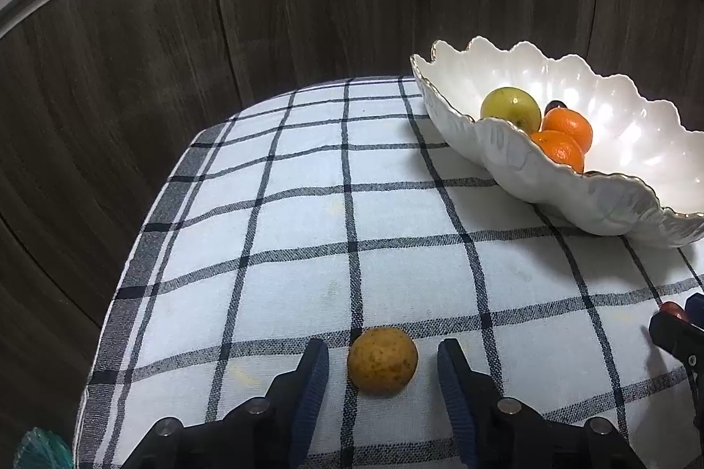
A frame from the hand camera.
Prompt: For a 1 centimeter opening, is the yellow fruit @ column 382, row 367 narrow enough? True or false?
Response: False.

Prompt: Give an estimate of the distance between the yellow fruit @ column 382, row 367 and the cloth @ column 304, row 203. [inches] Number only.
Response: 4.9

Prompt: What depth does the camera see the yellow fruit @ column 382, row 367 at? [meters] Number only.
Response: 0.108

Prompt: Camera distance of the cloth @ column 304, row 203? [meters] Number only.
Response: 0.194

